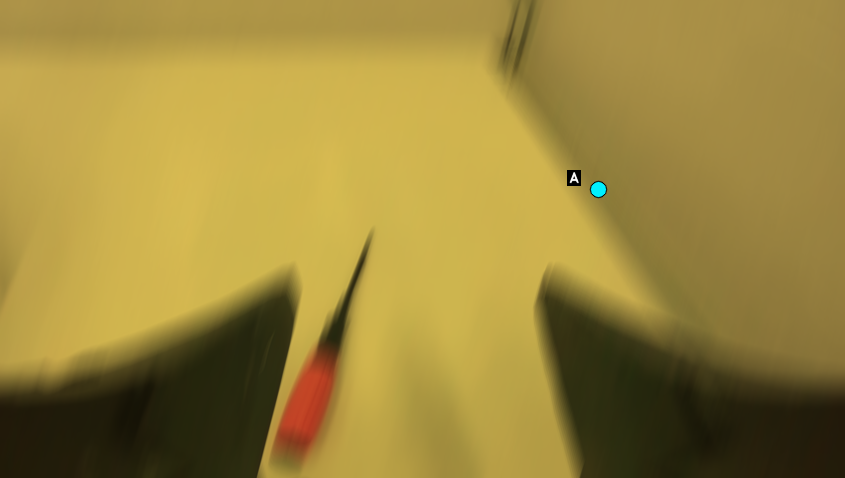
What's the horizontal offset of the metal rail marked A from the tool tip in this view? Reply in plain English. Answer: Centering the tool tip on the metal rail marked A calls for a sideways translation of 7.2 inches right.
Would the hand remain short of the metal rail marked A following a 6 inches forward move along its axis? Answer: yes
